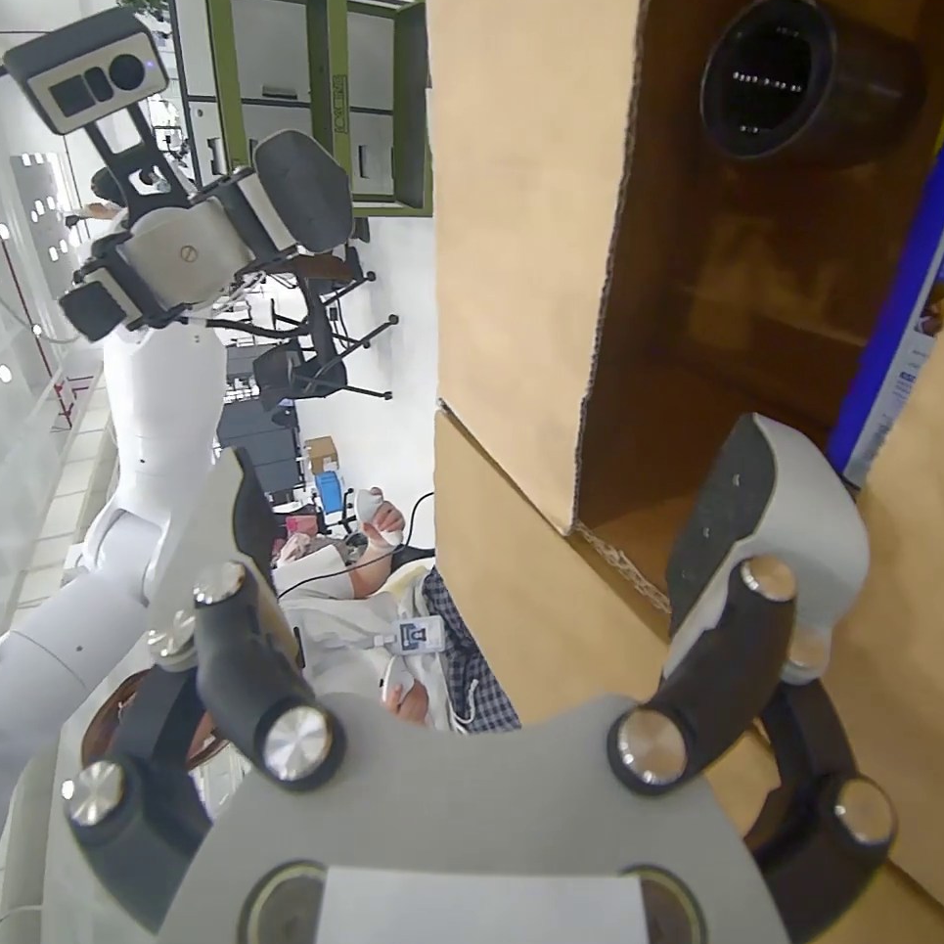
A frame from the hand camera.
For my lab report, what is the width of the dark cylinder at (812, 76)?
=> Approximately 4.7 cm.
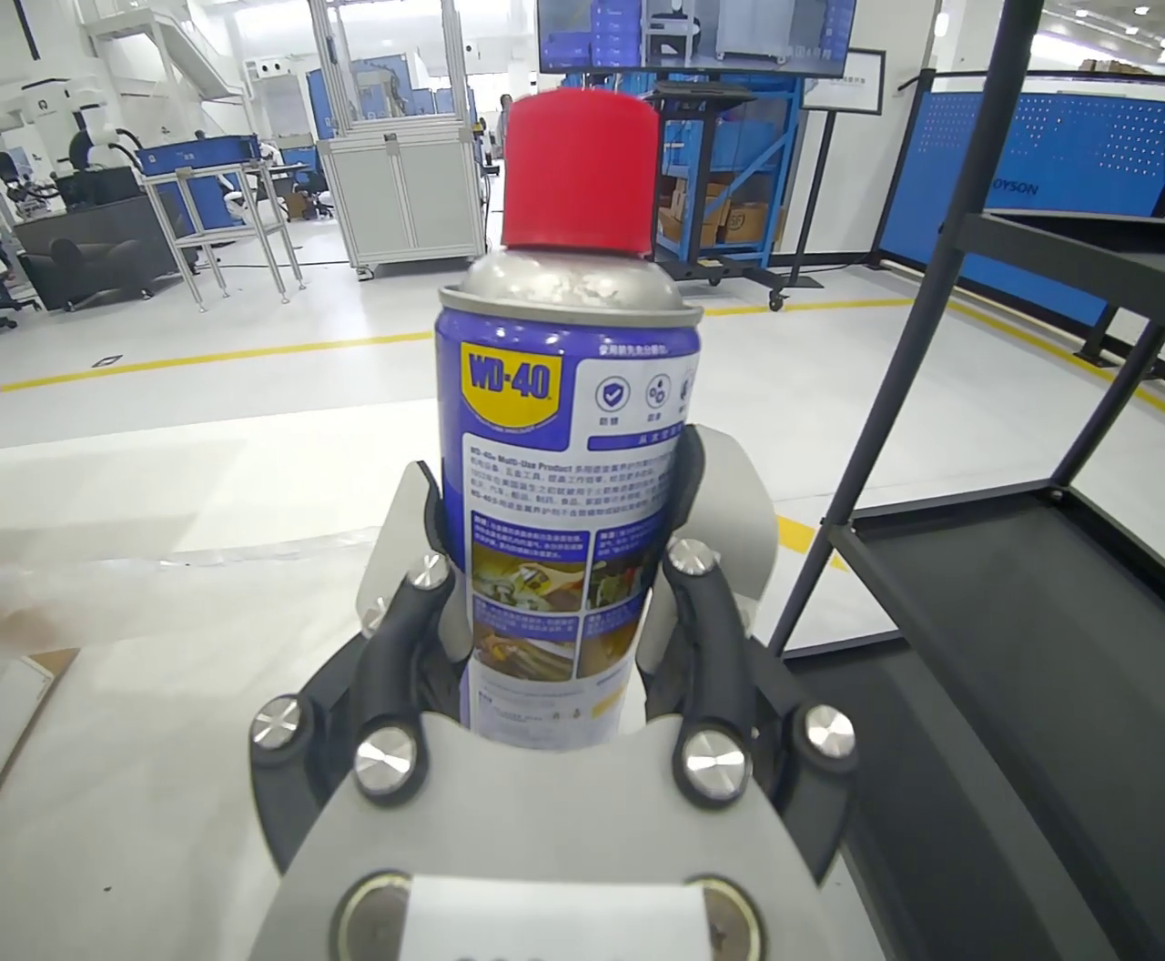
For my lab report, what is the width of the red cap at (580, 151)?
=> Approximately 3.0 cm.
